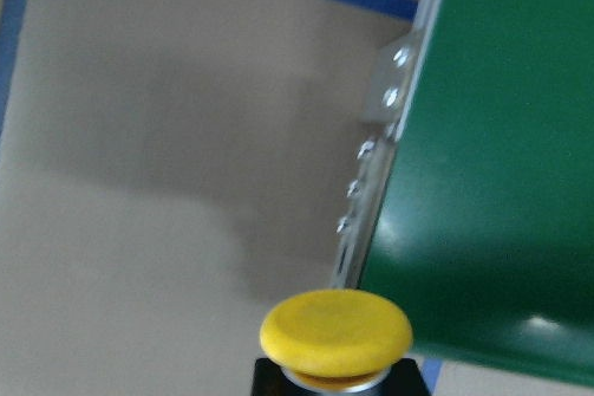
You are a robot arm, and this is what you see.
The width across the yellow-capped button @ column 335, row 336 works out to 4 centimeters.
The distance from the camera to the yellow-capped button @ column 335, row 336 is 14 centimeters.
